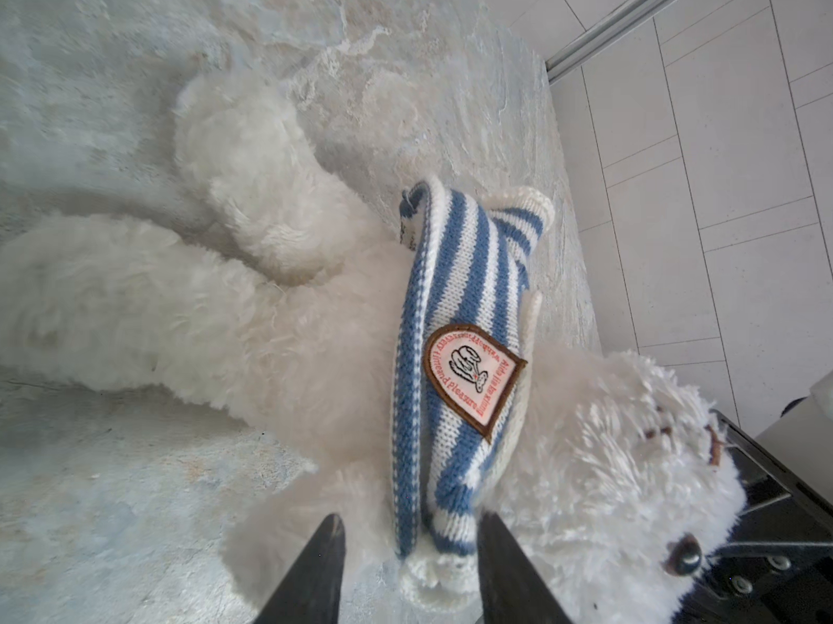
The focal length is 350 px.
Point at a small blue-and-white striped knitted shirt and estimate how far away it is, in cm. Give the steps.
Location: (463, 267)
Edge pixels: (438, 566), (477, 202)
Apparent size = √((477 − 438)² + (566 − 202)²) = 366 px
Actual size ≈ 13.5 cm
Distance from the camera = focal length × actual size ÷ apparent size = 350 × 13.5 ÷ 366 = 12.9 cm
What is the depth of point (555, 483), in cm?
12.0
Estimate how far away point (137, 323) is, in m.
0.141
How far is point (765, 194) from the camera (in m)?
0.550
